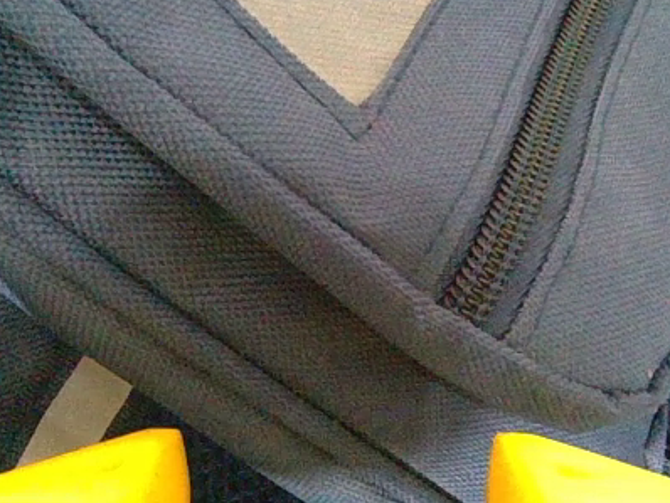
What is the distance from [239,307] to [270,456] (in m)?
0.023

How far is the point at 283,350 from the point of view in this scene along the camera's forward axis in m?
0.092

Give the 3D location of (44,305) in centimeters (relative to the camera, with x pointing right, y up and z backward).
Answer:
(-3.7, -0.7, -8.3)

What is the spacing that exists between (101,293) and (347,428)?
1.57 inches

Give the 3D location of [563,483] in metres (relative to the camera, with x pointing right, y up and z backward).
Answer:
(0.026, -0.026, -0.074)

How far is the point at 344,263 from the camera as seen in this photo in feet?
0.293

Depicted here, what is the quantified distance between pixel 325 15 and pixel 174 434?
0.066 metres

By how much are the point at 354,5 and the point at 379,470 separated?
7.3 cm

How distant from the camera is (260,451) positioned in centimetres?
9.4

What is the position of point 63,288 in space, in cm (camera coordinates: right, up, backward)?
(-3.4, -0.5, -8.3)

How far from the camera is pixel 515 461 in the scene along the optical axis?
0.082 metres

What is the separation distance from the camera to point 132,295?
0.277ft

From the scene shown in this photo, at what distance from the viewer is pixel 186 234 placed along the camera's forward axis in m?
0.086

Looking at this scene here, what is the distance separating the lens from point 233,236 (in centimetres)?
8.9

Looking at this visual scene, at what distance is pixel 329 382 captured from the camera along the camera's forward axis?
95mm

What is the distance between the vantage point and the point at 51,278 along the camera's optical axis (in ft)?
0.270
